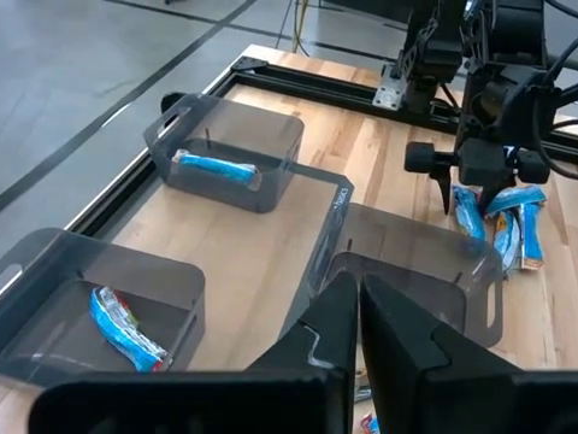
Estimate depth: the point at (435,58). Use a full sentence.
The distance from the camera to the point at (435,58) is 62.0 cm.

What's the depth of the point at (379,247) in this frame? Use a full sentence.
From the lens, the point at (379,247) is about 50.0 cm away.

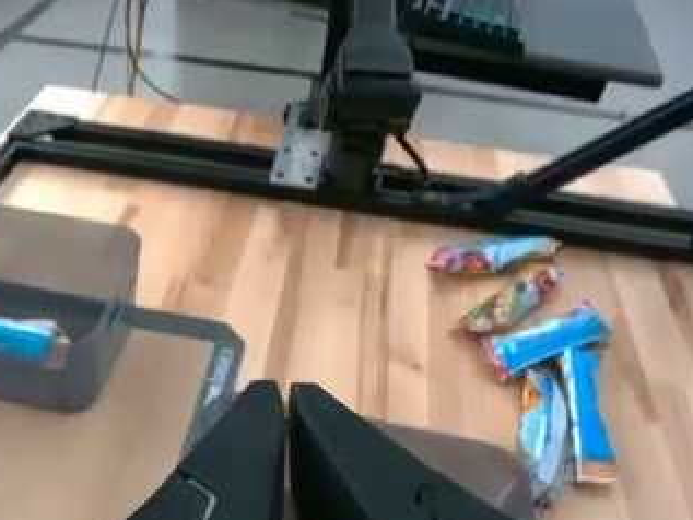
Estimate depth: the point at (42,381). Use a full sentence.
The distance from the camera to the point at (42,381) is 47.5 cm.

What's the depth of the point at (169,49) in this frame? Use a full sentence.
From the lens, the point at (169,49) is about 307.1 cm away.

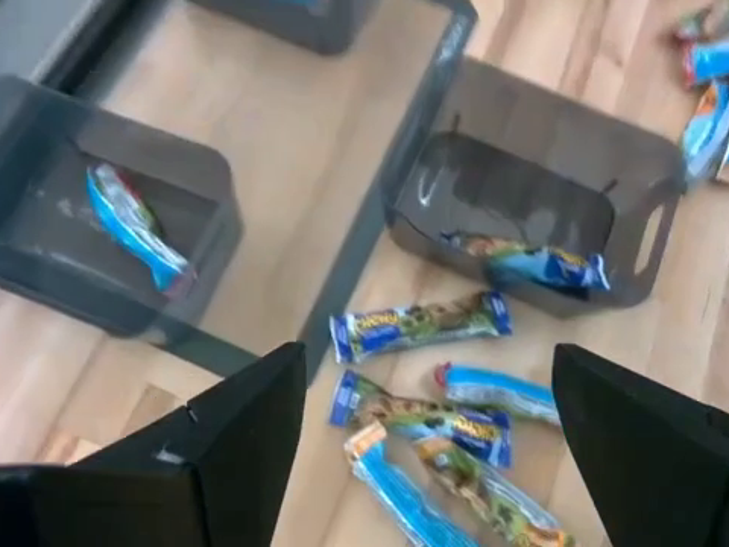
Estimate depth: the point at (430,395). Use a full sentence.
The distance from the camera to the point at (430,395) is 36.7 cm.

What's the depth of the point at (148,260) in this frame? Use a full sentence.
From the lens, the point at (148,260) is about 36.9 cm away.

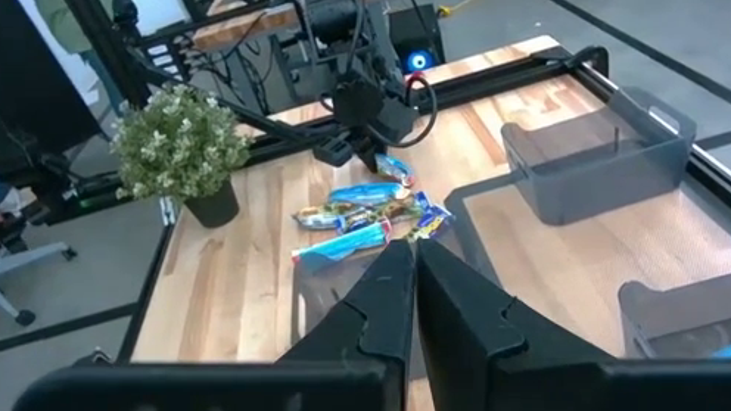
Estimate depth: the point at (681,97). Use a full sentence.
The distance from the camera to the point at (681,97) is 206.8 cm.

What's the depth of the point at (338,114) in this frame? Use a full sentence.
From the lens, the point at (338,114) is about 59.1 cm away.

